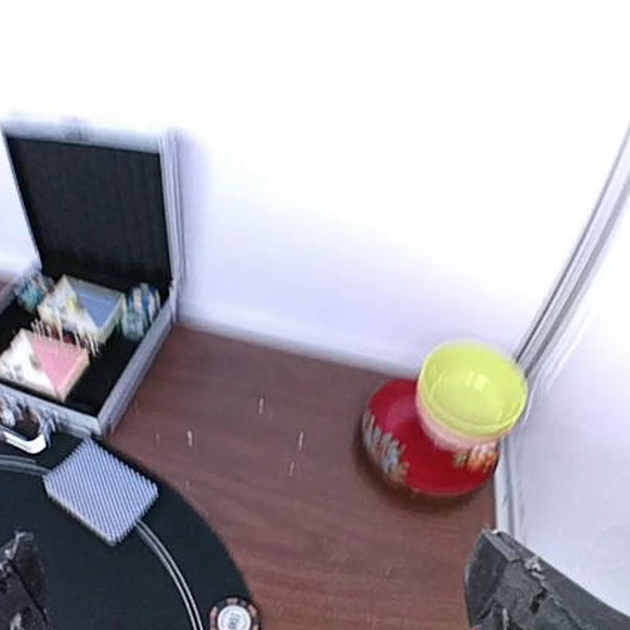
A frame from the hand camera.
How far into the scene is the red plate located at 416,464, counting from the camera? (Unit: centimetres)
Answer: approximately 48.6cm
How much lateral travel brings the tool tip in line with the red plate located at 416,464? (Unit: centimetres)
Answer: 16.7cm right
